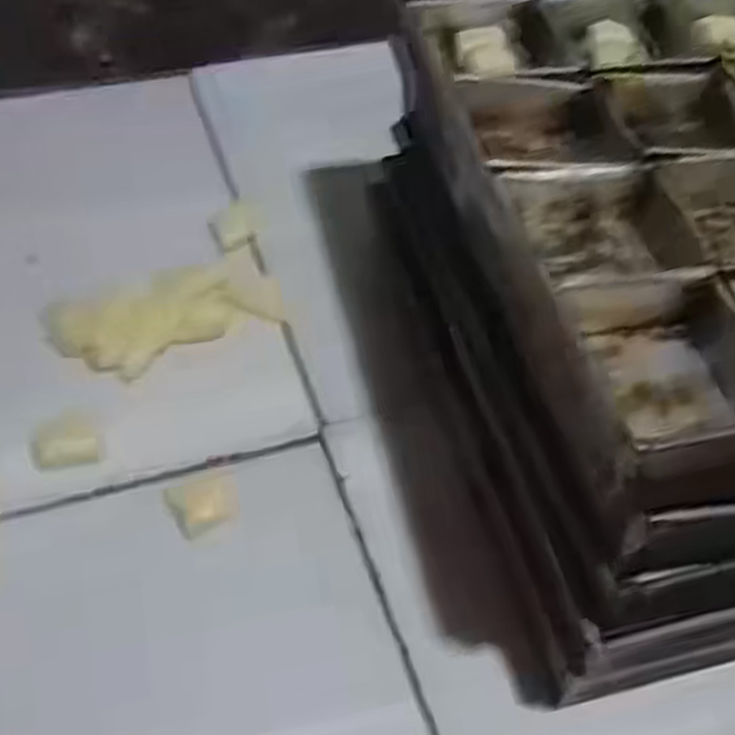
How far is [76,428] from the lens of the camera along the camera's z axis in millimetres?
726

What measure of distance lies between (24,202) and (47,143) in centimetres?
7.2

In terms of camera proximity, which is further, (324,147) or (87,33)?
(87,33)

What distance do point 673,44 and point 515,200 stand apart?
0.275m

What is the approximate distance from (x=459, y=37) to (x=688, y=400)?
1.145 feet

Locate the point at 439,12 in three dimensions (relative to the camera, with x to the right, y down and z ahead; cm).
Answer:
(5.4, -27.0, 70.8)

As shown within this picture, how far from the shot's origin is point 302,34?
4.630 feet

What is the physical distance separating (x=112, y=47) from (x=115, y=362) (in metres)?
0.746

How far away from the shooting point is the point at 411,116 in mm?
752

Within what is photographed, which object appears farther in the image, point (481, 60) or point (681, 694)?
point (681, 694)

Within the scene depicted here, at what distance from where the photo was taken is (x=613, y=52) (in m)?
0.690

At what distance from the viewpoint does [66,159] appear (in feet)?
2.977

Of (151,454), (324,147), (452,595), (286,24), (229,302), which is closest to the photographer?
(452,595)

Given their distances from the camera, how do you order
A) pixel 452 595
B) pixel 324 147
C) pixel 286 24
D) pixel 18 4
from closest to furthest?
pixel 452 595 < pixel 324 147 < pixel 18 4 < pixel 286 24

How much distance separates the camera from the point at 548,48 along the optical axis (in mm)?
687

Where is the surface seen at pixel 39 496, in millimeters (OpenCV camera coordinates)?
(-230, 90, 688)

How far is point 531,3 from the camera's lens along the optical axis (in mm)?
705

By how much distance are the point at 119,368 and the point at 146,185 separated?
9.60 inches

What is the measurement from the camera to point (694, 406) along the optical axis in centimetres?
49.6

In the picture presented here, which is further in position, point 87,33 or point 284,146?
point 87,33

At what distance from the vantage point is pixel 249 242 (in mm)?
851

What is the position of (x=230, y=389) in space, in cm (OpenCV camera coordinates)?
(-10.8, 1.7, 76.3)

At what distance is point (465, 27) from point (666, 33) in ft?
0.544
